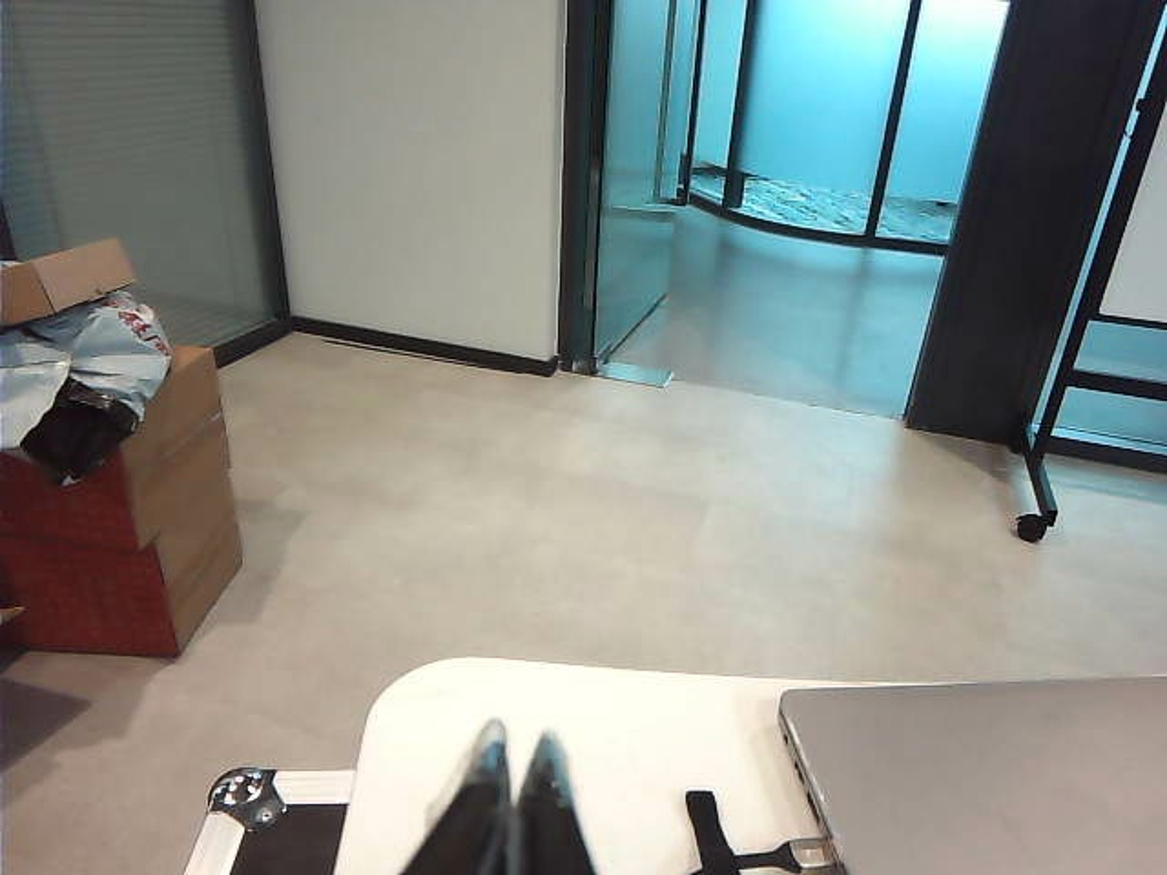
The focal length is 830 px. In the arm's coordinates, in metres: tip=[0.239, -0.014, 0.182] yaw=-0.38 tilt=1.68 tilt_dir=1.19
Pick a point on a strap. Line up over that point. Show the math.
Strap: at (710, 830)
Spot straight below the gripper: below the image
Gap right in the image ≈ 0.063 m
Gap up in the image ≈ 0.196 m
Image right, in the arm's axes = (cos(yaw), sin(yaw)) = (cos(-0.38), sin(-0.38)) = (0.929, -0.371)
Image up, in the arm's axes = (-sin(yaw), cos(yaw)) = (0.371, 0.929)
Move = gap right × image right + gap up × image up = 0.063 × (0.929, -0.371) + 0.196 × (0.371, 0.929) = (0.131, 0.159) m
Goal = tip + move = (0.239, -0.014) + (0.131, 0.159) = (0.370, 0.145) m
Distance to move = √(0.131² + 0.159²) = 0.206 m
Lined up to begin with (within 0.02 m)? 0.206 ≥ 0.02, so no
